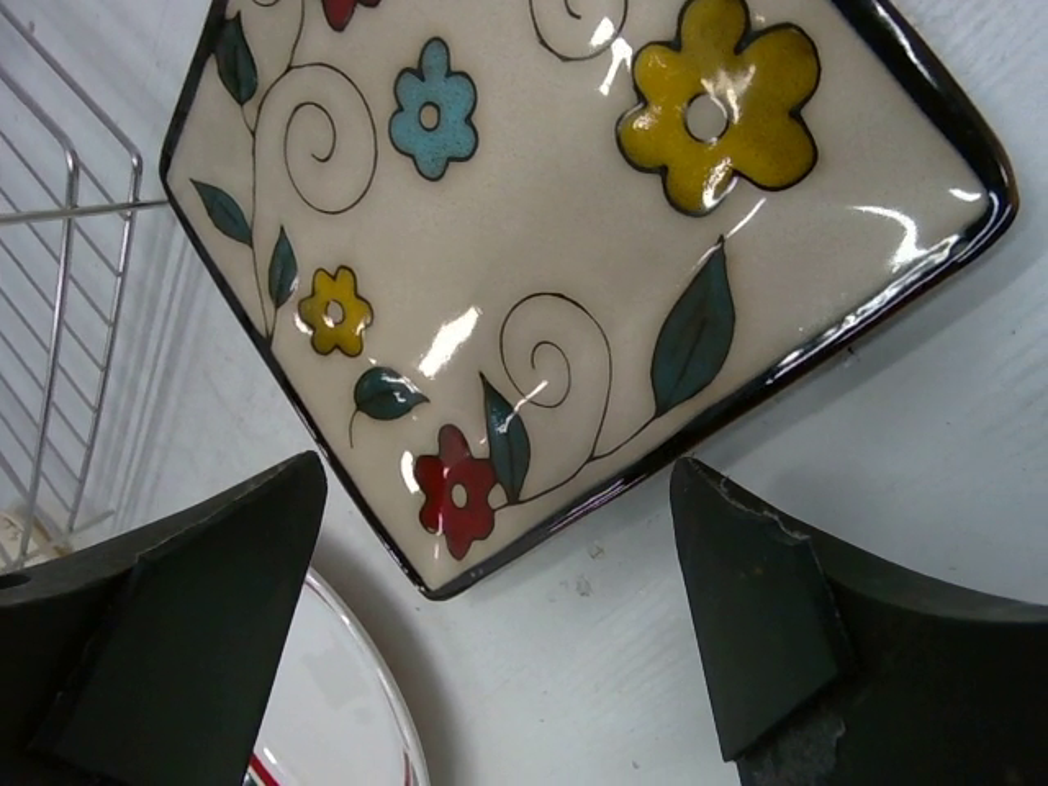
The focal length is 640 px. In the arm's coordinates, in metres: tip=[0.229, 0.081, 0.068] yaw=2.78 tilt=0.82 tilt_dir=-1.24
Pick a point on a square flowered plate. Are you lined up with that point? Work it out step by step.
Square flowered plate: at (521, 241)
Where the gripper would land, going straight down: (588, 426)
Error right in the picture ~ -0.027 m
Error up in the picture ~ 0.050 m
Picture right, in the arm's axes = (cos(yaw), sin(yaw)) = (cos(2.78), sin(2.78)) = (-0.935, 0.354)
Picture up, in the arm's axes = (-sin(yaw), cos(yaw)) = (-0.354, -0.935)
Move = error right * picture right + error up * picture up = -0.027 * (-0.935, 0.354) + 0.050 * (-0.354, -0.935) = (0.008, -0.056) m
New position = tip + move = (0.229, 0.081) + (0.008, -0.056) = (0.237, 0.025) m
Distance to move = sqrt(0.008**2 + (-0.056)**2) = 0.057 m
Lined up (within 0.02 m)? 0.057 >= 0.02, so no
